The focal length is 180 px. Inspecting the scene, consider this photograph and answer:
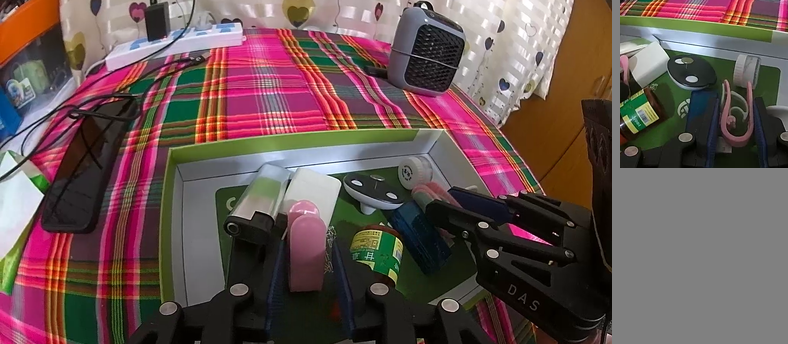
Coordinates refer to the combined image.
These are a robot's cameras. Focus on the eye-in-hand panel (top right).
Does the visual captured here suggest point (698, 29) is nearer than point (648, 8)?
Yes

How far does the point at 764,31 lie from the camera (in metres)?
0.141

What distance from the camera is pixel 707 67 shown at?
0.511 feet

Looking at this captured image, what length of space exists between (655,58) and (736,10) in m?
0.120

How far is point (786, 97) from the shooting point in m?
0.140

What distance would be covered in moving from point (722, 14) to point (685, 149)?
0.180m

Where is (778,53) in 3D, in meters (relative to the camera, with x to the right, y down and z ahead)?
(0.068, -0.028, 0.155)

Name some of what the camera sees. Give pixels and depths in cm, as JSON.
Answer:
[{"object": "pink clip", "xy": [737, 140], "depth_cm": 10.5}]

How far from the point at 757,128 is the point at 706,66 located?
0.262 ft

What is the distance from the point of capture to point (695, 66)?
0.501 ft

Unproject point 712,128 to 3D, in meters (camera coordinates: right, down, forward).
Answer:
(0.004, 0.023, 0.091)

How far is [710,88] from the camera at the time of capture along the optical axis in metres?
0.156

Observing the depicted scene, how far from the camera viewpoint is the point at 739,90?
15.0cm

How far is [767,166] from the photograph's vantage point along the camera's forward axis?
6.8 centimetres

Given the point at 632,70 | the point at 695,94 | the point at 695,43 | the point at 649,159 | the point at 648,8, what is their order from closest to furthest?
the point at 649,159, the point at 695,94, the point at 632,70, the point at 695,43, the point at 648,8

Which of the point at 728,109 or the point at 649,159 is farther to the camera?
the point at 728,109

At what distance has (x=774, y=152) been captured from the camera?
0.235ft

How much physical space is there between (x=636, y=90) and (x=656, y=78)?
0.024m
